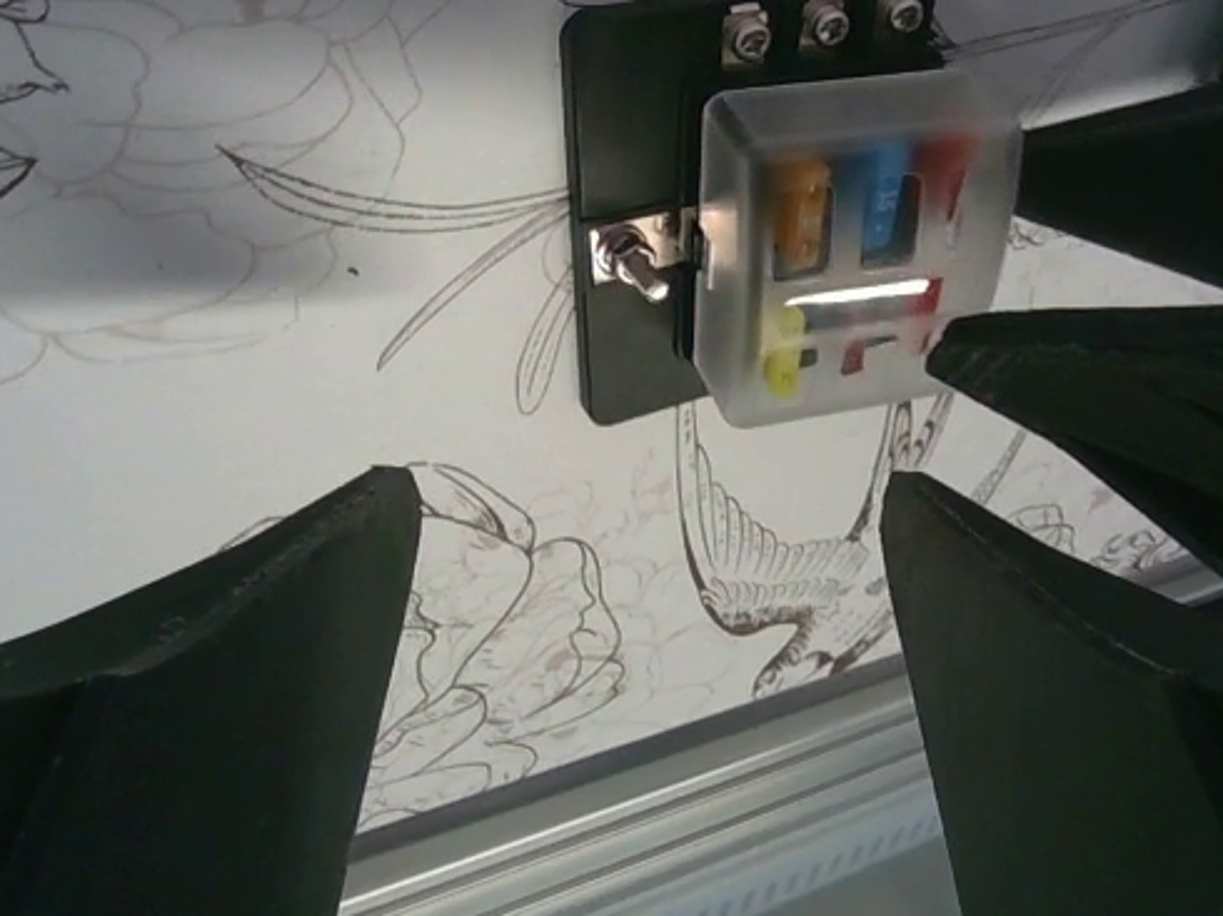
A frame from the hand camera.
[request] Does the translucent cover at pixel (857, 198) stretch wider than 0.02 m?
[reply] Yes
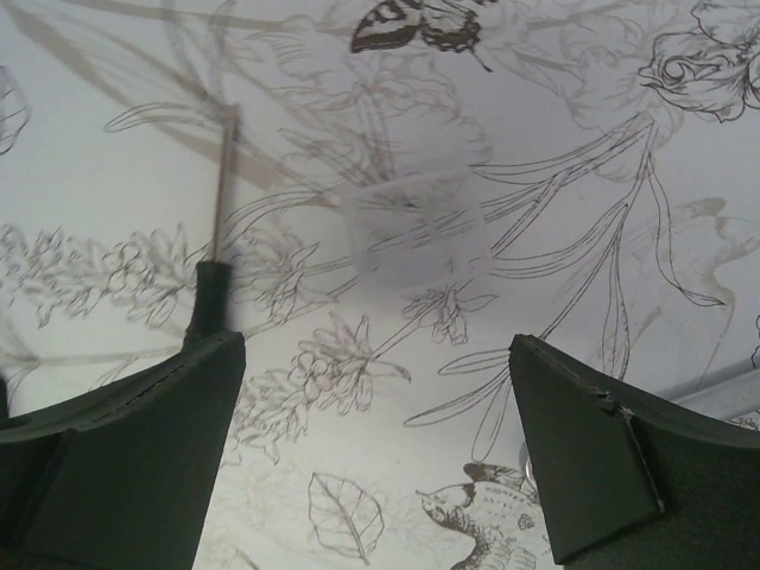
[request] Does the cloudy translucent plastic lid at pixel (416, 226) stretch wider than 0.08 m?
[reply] No
